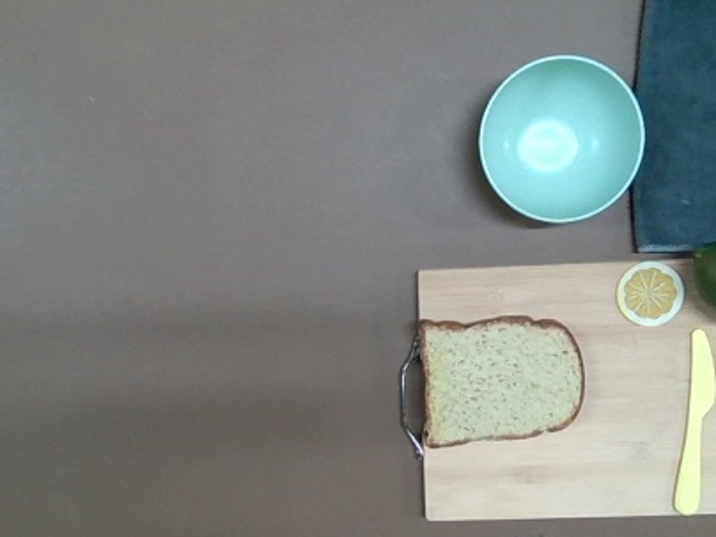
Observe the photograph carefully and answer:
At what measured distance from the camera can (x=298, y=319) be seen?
0.632 m

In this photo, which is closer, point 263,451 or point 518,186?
point 518,186

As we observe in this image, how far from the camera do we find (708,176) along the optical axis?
1.979ft

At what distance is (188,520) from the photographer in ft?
2.136

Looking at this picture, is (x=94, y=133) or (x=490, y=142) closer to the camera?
(x=490, y=142)

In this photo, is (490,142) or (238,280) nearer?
(490,142)

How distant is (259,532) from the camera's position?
649 millimetres

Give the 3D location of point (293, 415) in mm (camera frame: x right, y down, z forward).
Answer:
(-61, 138, 639)

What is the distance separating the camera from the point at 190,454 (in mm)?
646

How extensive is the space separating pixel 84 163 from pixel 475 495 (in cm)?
47.2

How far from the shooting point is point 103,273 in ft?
2.087

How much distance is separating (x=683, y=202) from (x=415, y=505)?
0.368 meters

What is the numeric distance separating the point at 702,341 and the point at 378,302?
0.293 metres

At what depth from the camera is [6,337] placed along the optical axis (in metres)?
0.645

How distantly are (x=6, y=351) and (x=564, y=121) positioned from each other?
55.5cm

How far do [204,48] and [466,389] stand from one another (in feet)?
1.262

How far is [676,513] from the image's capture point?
24.57 inches

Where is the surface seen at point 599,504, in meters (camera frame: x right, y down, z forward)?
(0.225, 0.219, 0.625)

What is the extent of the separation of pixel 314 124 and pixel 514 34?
19.1 cm

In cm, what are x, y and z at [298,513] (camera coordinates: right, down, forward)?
(-5.7, 23.4, 64.6)

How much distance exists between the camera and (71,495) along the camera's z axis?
2.147 feet
